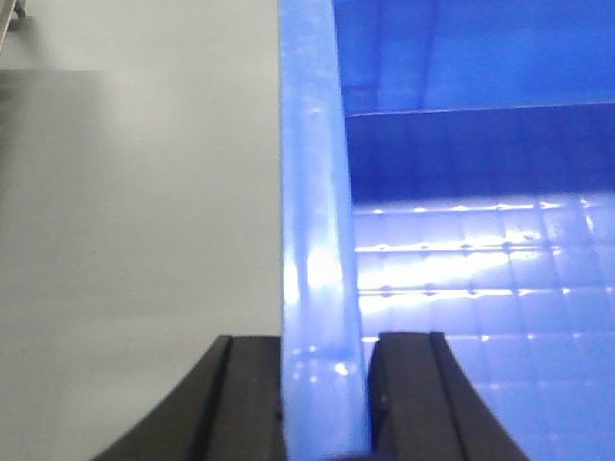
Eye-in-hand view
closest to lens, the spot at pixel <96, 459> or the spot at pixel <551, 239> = the spot at pixel <96, 459>
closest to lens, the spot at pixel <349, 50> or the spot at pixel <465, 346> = the spot at pixel <465, 346>
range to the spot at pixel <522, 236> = 11 inches
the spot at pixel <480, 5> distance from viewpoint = 11 inches
